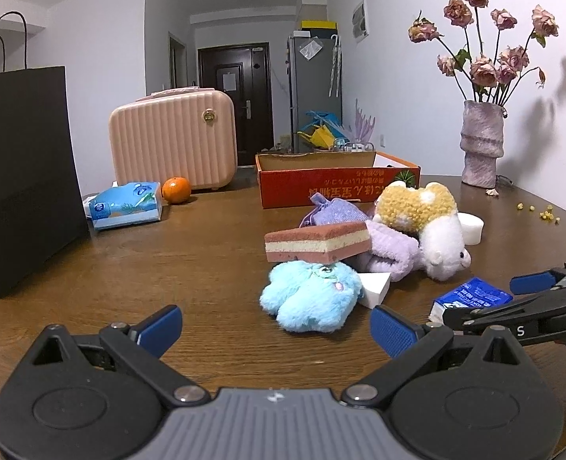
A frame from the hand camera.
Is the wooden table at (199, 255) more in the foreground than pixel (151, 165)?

yes

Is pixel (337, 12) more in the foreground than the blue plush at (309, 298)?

no

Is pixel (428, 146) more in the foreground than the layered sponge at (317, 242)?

no

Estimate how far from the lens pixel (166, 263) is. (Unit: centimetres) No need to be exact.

36 centimetres

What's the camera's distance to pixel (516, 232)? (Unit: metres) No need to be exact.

0.41 metres

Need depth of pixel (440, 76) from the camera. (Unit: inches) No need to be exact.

43 inches

